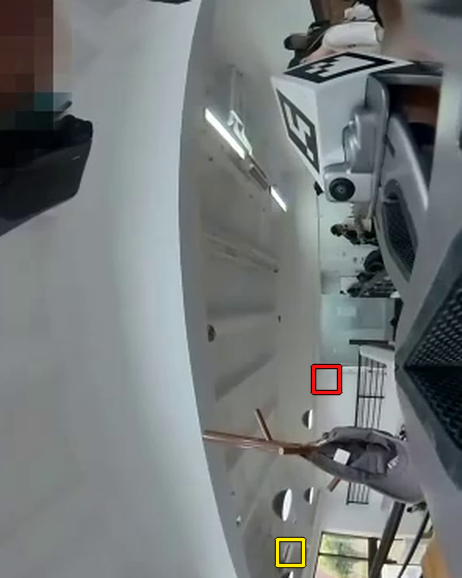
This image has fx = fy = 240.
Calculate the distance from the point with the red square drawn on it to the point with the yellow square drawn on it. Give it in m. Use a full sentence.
Measured point to point, the point with the red square drawn on it and the point with the yellow square drawn on it are 4.65 m apart.

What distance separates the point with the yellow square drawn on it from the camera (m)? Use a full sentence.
The camera is separated from the point with the yellow square drawn on it by 3.06 m.

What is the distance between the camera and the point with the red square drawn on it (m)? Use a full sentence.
From the lens, the point with the red square drawn on it is about 5.91 m away.

